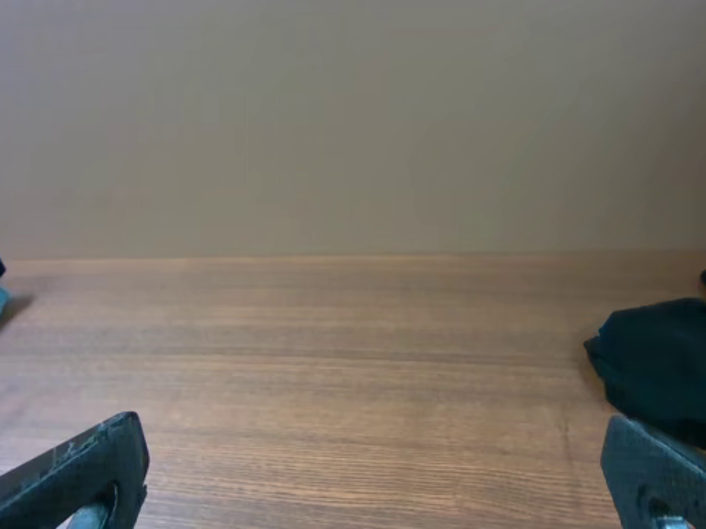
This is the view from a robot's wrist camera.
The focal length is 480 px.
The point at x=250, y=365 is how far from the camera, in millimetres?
442
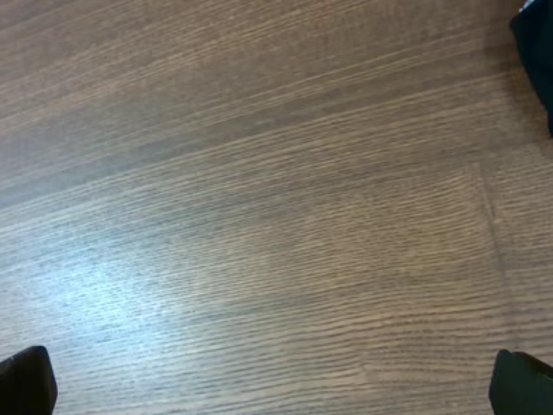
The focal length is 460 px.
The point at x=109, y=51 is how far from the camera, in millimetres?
303
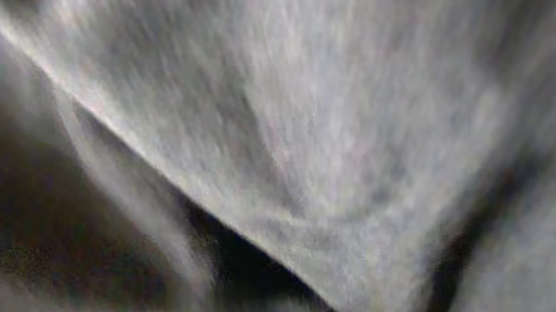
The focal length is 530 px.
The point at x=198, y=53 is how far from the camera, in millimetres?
89
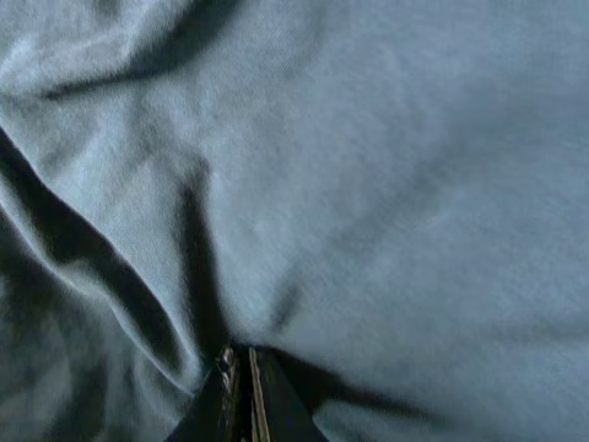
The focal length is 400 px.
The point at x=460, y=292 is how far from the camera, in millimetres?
79
